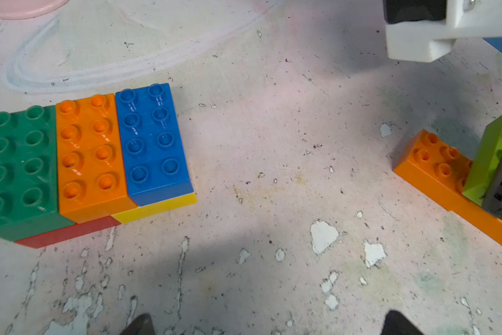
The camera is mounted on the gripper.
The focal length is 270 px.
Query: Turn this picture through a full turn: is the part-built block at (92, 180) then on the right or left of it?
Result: left
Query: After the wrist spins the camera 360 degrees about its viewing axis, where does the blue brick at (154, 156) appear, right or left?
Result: left
